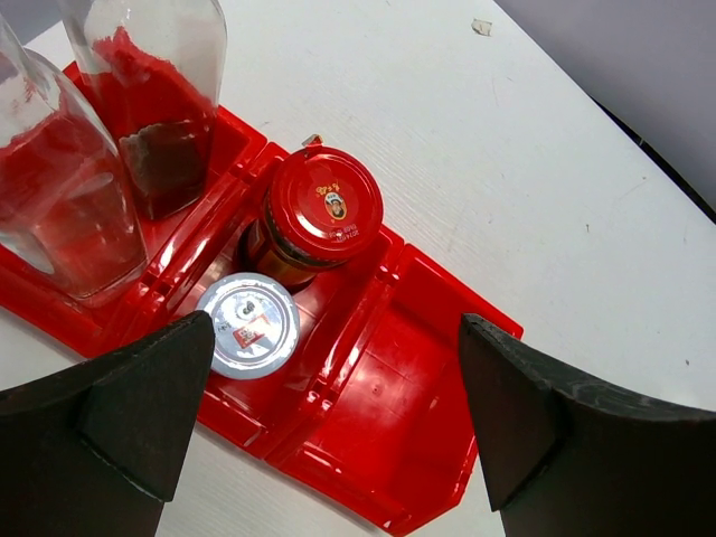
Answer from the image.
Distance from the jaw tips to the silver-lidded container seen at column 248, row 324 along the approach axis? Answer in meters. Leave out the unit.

0.05

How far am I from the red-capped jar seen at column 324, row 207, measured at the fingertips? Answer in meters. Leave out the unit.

0.10

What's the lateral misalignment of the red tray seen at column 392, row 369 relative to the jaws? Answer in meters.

right: 0.04

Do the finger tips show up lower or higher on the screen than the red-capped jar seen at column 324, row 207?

lower

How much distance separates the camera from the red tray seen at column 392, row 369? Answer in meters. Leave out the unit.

0.38

